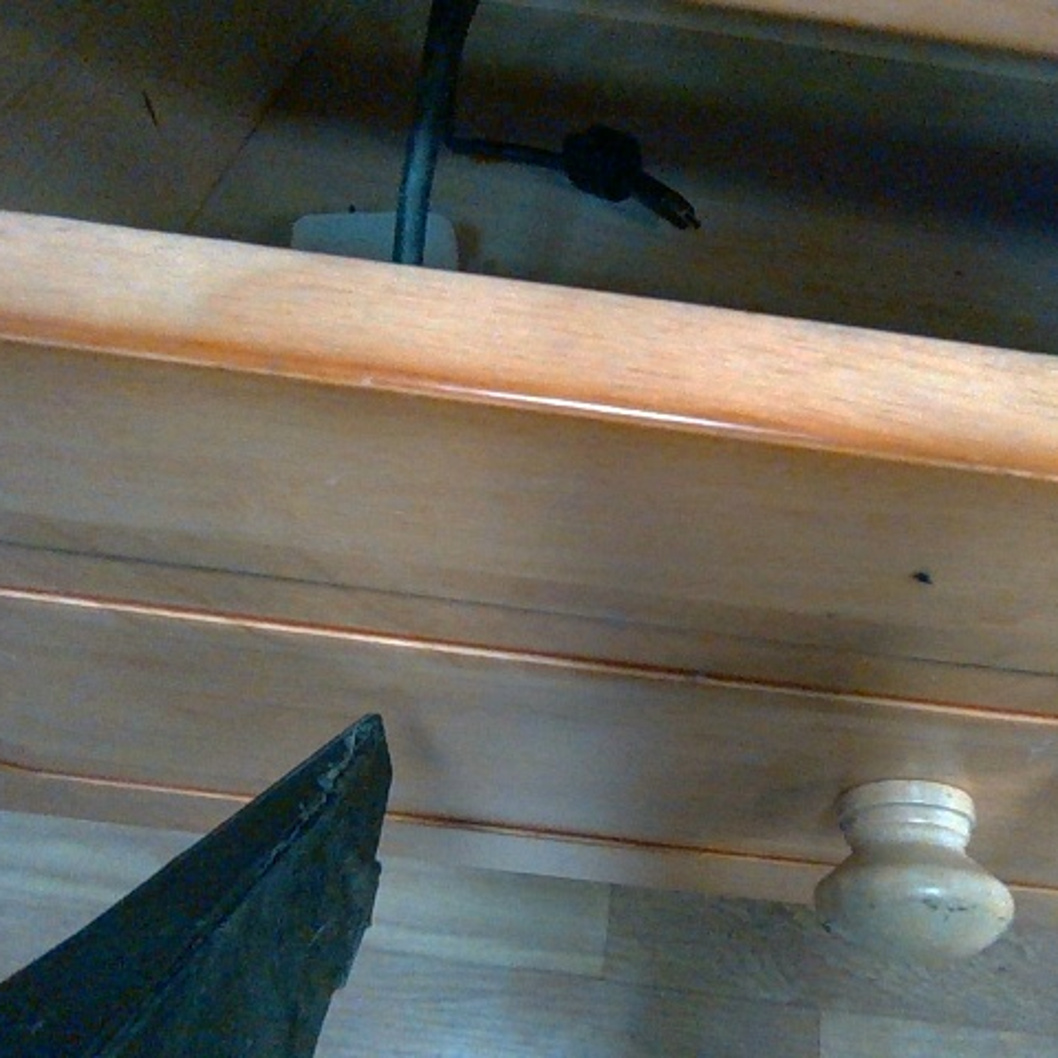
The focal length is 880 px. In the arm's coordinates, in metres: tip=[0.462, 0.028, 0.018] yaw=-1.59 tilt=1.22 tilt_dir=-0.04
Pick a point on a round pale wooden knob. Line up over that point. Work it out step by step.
Round pale wooden knob: at (915, 867)
Going straight down, the gripper lands at: (731, 736)
Offset right in the picture ~ 0.021 m
Offset up in the picture ~ -0.013 m
Picture right, in the arm's axes = (cos(yaw), sin(yaw)) = (cos(-1.59), sin(-1.59)) = (-0.019, -1.000)
Picture up, in the arm's axes = (-sin(yaw), cos(yaw)) = (1.000, -0.019)
Move = offset right * picture right + offset up * picture up = 0.021 * (-0.019, -1.000) + (-0.013) * (1.000, -0.019) = (-0.013, -0.021) m
Target = tip + move = (0.462, 0.028) + (-0.013, -0.021) = (0.449, 0.007) m
Distance to move = sqrt((-0.013)**2 + (-0.021)**2) = 0.025 m
Lined up before moving (within 0.02 m)? 0.025 >= 0.02, so no
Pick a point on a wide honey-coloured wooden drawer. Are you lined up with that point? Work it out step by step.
Wide honey-coloured wooden drawer: at (620, 441)
Going straight down, the gripper lands at: (731, 736)
Offset right in the picture ~ -0.014 m
Offset up in the picture ~ 0.001 m
Picture right, in the arm's axes = (cos(yaw), sin(yaw)) = (cos(-1.59), sin(-1.59)) = (-0.019, -1.000)
Picture up, in the arm's axes = (-sin(yaw), cos(yaw)) = (1.000, -0.019)
Move = offset right * picture right + offset up * picture up = -0.014 * (-0.019, -1.000) + 0.001 * (1.000, -0.019) = (0.001, 0.014) m
Target = tip + move = (0.462, 0.028) + (0.001, 0.014) = (0.463, 0.042) m
Distance to move = sqrt(0.001**2 + 0.014**2) = 0.014 m
Lined up (within 0.02 m)? 0.014 < 0.02, so yes
